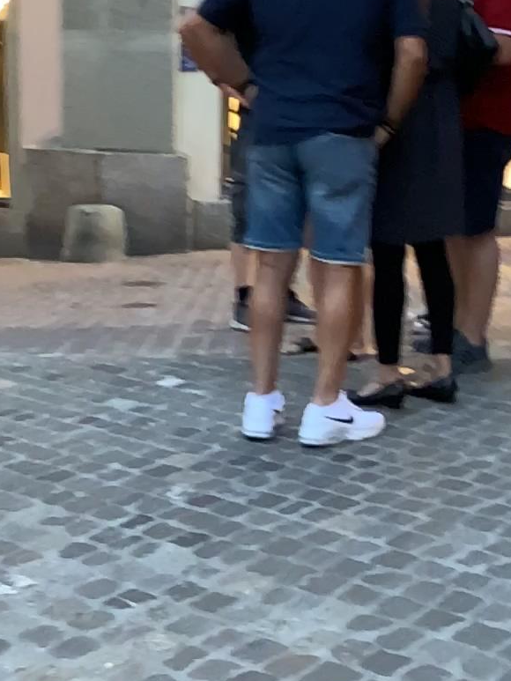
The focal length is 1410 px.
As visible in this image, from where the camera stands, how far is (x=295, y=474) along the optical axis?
384 centimetres

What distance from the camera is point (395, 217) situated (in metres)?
4.51

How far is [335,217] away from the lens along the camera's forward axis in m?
4.40

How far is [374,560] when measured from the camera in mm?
3215

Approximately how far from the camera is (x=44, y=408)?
466 centimetres

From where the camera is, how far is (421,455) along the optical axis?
12.9ft

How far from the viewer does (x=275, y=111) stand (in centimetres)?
409

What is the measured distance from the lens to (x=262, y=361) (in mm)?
4319
